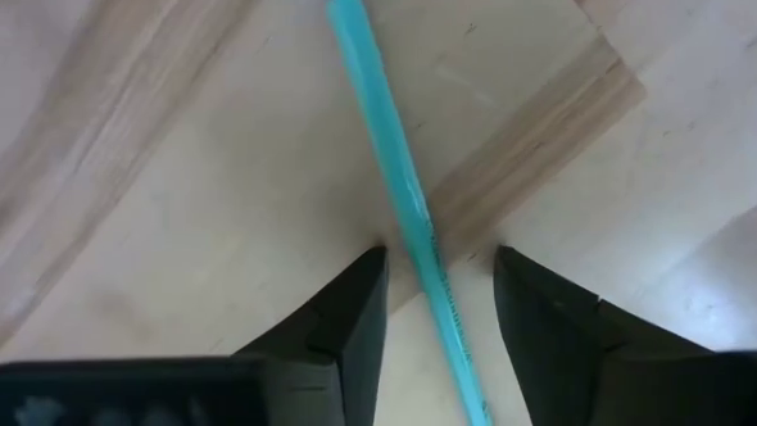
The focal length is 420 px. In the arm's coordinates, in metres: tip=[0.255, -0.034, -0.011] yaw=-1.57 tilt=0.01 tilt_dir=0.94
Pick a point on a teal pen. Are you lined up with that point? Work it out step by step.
Teal pen: at (390, 184)
Going straight down, the gripper lands at: (448, 261)
Offset right in the image: about -0.015 m
Offset up in the image: about 0.021 m
Image right, in the arm's axes = (cos(yaw), sin(yaw)) = (cos(-1.57), sin(-1.57)) = (0.001, -1.000)
Image up, in the arm's axes = (-sin(yaw), cos(yaw)) = (1.000, 0.001)
Move = offset right * image right + offset up * image up = -0.015 * (0.001, -1.000) + 0.021 * (1.000, 0.001) = (0.021, 0.015) m
Target = tip + move = (0.255, -0.034) + (0.021, 0.015) = (0.276, -0.019) m
Distance to move = sqrt(0.021^2 + 0.015^2) = 0.026 m
Lined up (within 0.02 m)? 0.026 >= 0.02, so no
